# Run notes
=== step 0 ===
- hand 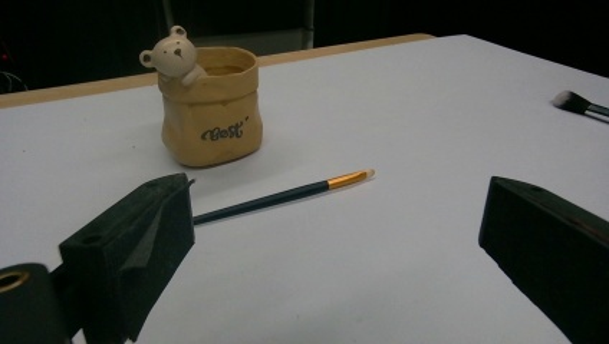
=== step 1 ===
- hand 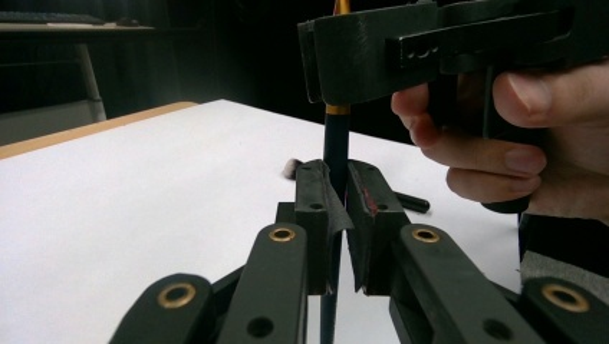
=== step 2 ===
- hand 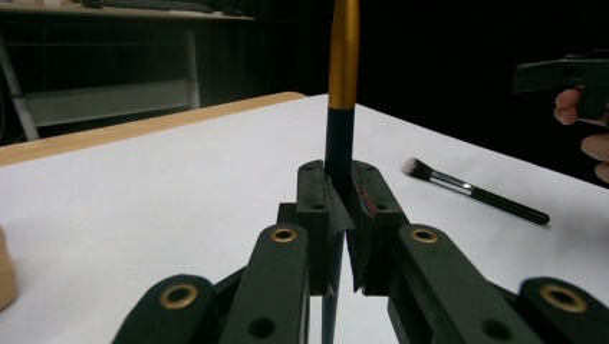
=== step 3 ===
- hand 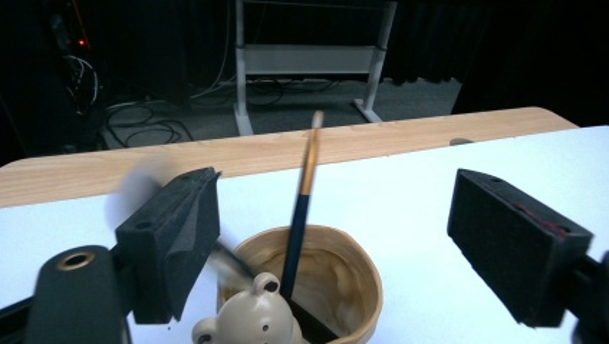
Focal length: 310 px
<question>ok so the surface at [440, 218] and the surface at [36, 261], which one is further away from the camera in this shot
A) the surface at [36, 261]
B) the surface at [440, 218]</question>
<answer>B)</answer>
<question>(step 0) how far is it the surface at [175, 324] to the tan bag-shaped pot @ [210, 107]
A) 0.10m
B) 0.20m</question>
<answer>B)</answer>
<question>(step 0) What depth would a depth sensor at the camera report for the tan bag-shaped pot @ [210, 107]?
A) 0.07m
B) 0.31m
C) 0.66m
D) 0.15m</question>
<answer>B)</answer>
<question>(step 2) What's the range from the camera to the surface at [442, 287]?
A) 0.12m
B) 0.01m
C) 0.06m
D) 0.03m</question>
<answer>C)</answer>
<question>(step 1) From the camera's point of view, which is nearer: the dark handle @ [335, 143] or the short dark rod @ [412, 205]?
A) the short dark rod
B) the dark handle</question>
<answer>B)</answer>
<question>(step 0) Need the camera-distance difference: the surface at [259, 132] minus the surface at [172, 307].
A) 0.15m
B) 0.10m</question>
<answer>A)</answer>
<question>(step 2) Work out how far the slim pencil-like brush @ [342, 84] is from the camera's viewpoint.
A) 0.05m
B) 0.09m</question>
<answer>B)</answer>
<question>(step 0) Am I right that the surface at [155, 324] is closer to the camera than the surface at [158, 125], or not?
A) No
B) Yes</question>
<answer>B)</answer>
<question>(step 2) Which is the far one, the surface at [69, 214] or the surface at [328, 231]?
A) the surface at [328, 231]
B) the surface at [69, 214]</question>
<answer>B)</answer>
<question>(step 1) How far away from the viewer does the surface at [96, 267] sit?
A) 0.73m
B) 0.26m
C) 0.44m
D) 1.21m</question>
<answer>B)</answer>
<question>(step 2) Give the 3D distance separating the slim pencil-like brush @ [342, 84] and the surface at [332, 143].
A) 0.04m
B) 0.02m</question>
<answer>B)</answer>
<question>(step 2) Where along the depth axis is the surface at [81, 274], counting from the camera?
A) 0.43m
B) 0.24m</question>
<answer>B)</answer>
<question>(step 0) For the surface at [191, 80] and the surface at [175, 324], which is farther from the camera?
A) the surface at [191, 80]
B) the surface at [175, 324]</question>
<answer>A)</answer>
